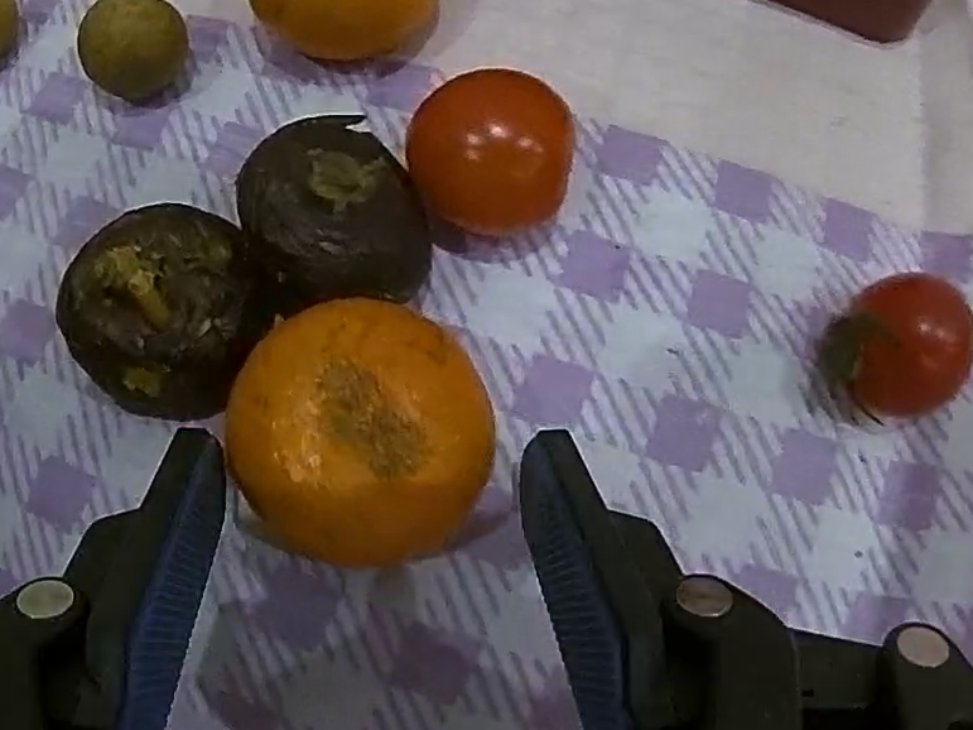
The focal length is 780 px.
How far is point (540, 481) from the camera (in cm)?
10.5
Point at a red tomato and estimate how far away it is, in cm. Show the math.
Location: (490, 140)
Edge pixels: (483, 234), (494, 70)
Apparent size = sqrt((494 - 483)**2 + (234 - 70)**2) = 164 px
True size ~ 2.9 cm
Distance from the camera = focal length * true size / apparent size = 780 * 2.9 / 164 = 13.8 cm
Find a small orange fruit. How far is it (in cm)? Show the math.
Location: (357, 414)
Edge pixels: (241, 371), (478, 496)
Apparent size = sqrt((478 - 241)**2 + (496 - 371)**2) = 268 px
True size ~ 3.9 cm
Distance from the camera = focal length * true size / apparent size = 780 * 3.9 / 268 = 11.4 cm
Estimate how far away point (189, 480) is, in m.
0.101
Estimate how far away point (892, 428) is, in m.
0.125
